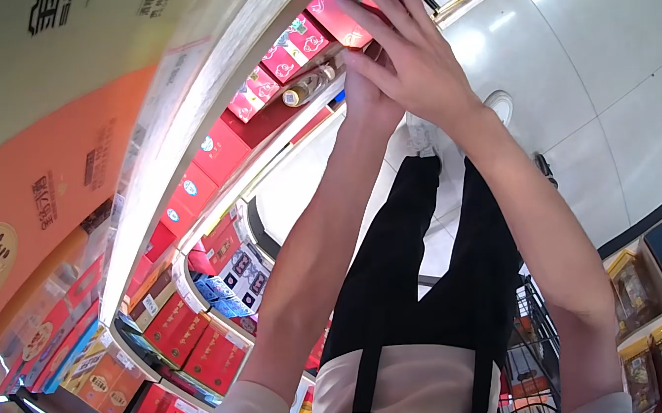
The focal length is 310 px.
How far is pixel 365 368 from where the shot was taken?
434 mm

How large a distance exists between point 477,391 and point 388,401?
142 mm

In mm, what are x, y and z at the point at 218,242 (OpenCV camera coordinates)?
(-462, 149, 1191)

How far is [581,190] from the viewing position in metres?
0.890

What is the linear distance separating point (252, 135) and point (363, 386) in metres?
0.409

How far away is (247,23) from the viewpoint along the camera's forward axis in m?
0.137

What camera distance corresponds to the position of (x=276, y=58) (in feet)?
1.052

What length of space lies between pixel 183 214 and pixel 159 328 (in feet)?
2.388

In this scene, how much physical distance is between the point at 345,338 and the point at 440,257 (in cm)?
82.0

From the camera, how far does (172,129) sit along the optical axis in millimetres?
194

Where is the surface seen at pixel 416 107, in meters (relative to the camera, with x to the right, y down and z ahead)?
(0.084, -0.098, 0.280)

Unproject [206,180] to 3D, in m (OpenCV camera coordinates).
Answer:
(-0.188, -0.039, 0.431)

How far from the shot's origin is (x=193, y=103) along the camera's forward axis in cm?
17.7

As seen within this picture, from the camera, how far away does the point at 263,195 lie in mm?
1422

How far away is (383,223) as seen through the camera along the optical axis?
2.260 feet

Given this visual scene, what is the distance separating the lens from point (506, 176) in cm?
24.9

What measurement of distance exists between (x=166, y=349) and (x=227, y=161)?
928 mm
